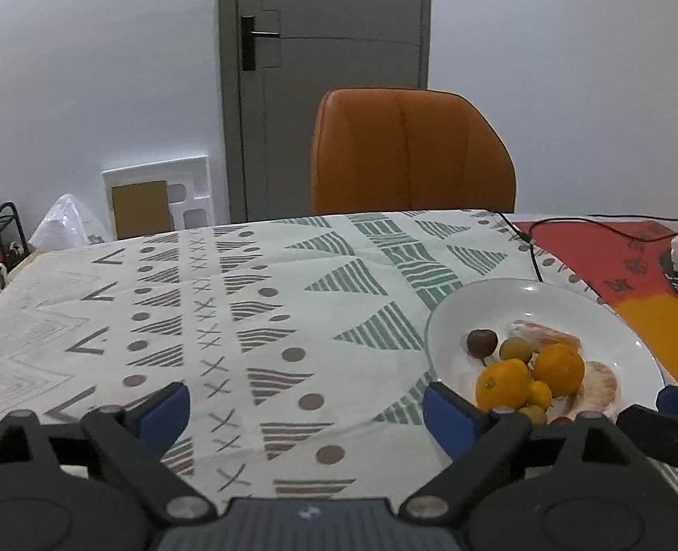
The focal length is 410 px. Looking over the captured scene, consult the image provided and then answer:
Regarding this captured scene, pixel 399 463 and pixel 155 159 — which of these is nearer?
pixel 399 463

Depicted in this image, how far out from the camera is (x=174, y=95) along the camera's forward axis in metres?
1.407

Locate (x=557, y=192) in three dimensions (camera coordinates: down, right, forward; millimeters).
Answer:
(-246, 644, 1061)

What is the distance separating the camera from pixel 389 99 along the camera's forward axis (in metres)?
0.800

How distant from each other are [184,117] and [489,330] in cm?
152.4

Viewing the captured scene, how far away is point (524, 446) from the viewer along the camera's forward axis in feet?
0.275

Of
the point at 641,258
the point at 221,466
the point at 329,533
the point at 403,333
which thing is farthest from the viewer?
the point at 641,258

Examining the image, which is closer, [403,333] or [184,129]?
[403,333]

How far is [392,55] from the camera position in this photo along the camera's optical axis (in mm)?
1558

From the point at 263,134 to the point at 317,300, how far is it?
54.41 inches

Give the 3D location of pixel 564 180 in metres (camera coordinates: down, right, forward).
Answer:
(-0.275, 0.647, 1.022)

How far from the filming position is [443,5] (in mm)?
1376

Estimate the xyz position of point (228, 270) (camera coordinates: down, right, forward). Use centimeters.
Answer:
(-0.6, -11.6, 42.0)

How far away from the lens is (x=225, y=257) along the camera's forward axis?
440mm

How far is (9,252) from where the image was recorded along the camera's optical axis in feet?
4.429

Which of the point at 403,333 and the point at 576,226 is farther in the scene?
the point at 576,226

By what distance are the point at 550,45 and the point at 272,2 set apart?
3.386 ft

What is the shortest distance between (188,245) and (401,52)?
1.501m

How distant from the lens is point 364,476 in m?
0.225

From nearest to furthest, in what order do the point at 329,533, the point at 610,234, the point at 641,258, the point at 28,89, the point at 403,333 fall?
the point at 329,533 → the point at 403,333 → the point at 641,258 → the point at 610,234 → the point at 28,89

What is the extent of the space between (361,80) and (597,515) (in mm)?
1758

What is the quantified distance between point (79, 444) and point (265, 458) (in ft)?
0.569

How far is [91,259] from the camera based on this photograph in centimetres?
43.9
